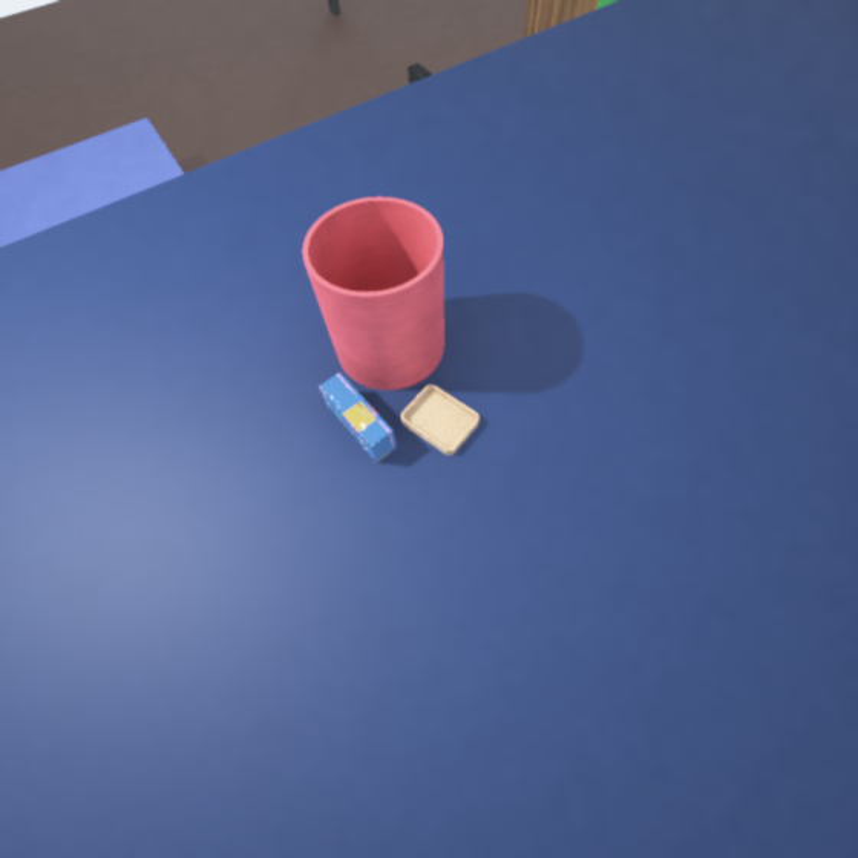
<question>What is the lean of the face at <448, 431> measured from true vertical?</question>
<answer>90°</answer>
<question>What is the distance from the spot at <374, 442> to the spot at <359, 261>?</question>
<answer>20.1 cm</answer>
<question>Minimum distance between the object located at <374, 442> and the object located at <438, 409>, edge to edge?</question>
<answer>2.2 cm</answer>
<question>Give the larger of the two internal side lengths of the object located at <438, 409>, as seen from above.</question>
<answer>6.5 cm</answer>
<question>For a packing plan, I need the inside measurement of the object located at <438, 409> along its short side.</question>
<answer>4.9 cm</answer>
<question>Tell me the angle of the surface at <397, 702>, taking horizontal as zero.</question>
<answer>0°</answer>
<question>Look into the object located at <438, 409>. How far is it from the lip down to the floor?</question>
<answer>0.8 cm</answer>
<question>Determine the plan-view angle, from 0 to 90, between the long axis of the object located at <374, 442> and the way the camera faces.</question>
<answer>35°</answer>
